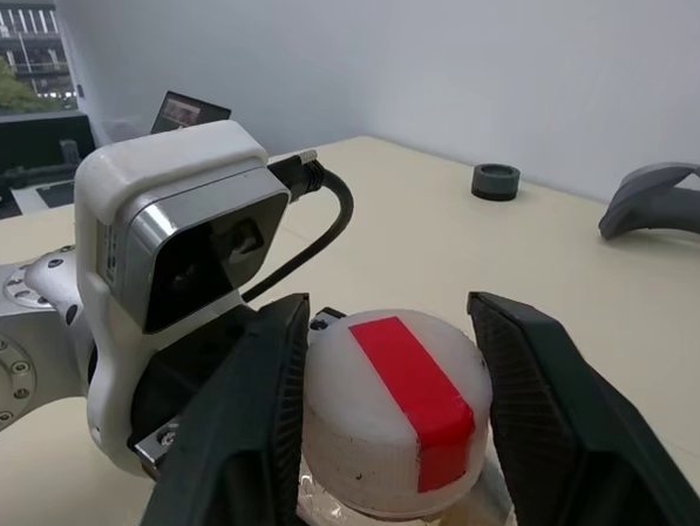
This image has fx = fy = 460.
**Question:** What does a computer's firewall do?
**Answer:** It filters network traffic to block unwanted connections.

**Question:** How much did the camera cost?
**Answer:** Can't tell from the photo.

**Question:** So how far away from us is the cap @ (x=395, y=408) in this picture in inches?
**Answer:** Seen from the camera, the cap @ (x=395, y=408) lies at a depth of 3.1 inches.

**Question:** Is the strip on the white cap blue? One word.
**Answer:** Red

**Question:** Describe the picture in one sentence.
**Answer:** Black gripper fingers are around a white cap with a red strip, above a cream tabletop, with a camera on a white robot arm to the left.

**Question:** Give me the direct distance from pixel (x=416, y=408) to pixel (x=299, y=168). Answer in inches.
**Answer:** A string stretched from pixel (x=416, y=408) to pixel (x=299, y=168) would measure 3.3 inches.

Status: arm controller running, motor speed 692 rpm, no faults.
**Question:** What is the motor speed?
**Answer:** 692 rpm

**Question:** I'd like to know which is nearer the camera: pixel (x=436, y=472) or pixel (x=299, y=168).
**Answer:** Looking at pixel (x=436, y=472) and pixel (x=299, y=168), what sits nearer the lens is pixel (x=436, y=472).

